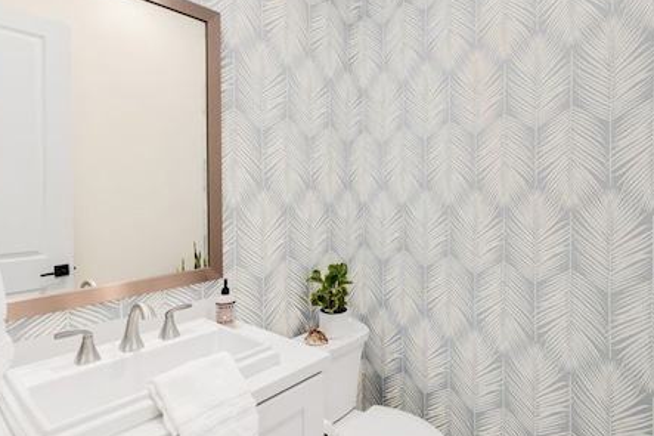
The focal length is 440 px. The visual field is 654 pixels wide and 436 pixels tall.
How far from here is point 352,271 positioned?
6.72 ft

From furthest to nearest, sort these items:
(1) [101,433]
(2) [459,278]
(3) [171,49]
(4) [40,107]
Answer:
(2) [459,278], (3) [171,49], (4) [40,107], (1) [101,433]

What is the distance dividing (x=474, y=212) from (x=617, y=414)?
0.82 m

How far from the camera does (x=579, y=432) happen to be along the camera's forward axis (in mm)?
1437

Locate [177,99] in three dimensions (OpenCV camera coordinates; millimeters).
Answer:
(-472, -385, 1476)

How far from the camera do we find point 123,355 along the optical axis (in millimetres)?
1241

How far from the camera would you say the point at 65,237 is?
1.28 m

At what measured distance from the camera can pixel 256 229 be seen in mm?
1691

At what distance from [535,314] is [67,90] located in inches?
63.7

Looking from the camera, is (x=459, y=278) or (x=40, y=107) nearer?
(x=40, y=107)

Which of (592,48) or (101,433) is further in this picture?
(592,48)

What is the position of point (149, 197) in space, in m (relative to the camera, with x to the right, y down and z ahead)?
(-0.54, -0.07, 1.45)

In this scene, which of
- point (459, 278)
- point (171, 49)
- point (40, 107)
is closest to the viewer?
point (40, 107)

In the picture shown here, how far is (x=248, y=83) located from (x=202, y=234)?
57cm

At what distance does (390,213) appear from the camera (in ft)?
6.25

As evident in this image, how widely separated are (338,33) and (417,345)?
142 centimetres

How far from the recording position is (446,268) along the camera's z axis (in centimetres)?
175

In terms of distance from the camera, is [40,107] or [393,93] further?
[393,93]

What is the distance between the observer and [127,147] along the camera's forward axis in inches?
54.8

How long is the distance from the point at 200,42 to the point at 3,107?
1.91 feet

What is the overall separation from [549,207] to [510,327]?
472 mm

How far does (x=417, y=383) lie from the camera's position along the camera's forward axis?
1874 millimetres

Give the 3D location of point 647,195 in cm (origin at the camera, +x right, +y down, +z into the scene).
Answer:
(100, -7, 125)
